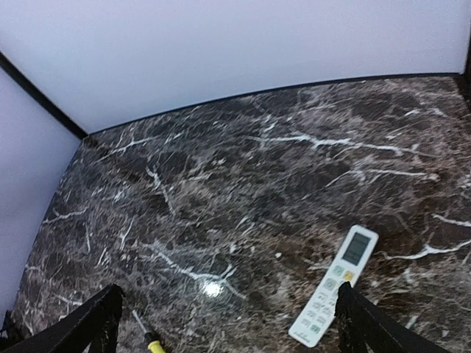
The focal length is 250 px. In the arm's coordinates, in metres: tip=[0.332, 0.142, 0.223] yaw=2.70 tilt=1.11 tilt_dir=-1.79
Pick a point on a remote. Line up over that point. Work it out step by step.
Remote: pixel (314, 319)
Where the gripper would land: (304, 318)
Error right in the image ≈ 0.012 m
Error up in the image ≈ -0.003 m
Image right, in the arm's axes = (cos(yaw), sin(yaw)) = (cos(2.70), sin(2.70)) = (-0.904, 0.427)
Image up, in the arm's axes = (-sin(yaw), cos(yaw)) = (-0.427, -0.904)
Move = error right × image right + error up × image up = 0.012 × (-0.904, 0.427) + (-0.003) × (-0.427, -0.904) = (-0.010, 0.008) m
New position = tip + move = (0.332, 0.142) + (-0.010, 0.008) = (0.322, 0.150) m
Length of the move = √((-0.010)² + 0.008²) = 0.013 m
Already lined up (within 0.02 m)? 0.013 < 0.02, so yes
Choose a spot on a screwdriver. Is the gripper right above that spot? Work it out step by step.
Screwdriver: pixel (152, 338)
Where the gripper would land: (304, 318)
Error right in the image ≈ -0.219 m
Error up in the image ≈ -0.028 m
Image right, in the arm's axes = (cos(yaw), sin(yaw)) = (cos(2.70), sin(2.70)) = (-0.904, 0.427)
Image up, in the arm's axes = (-sin(yaw), cos(yaw)) = (-0.427, -0.904)
Move = error right × image right + error up × image up = -0.219 × (-0.904, 0.427) + (-0.028) × (-0.427, -0.904) = (0.210, -0.068) m
New position = tip + move = (0.332, 0.142) + (0.210, -0.068) = (0.542, 0.074) m
Length of the move = √(0.210² + (-0.068)²) = 0.221 m
Lined up (within 0.02 m)? 0.221 ≥ 0.02, so no
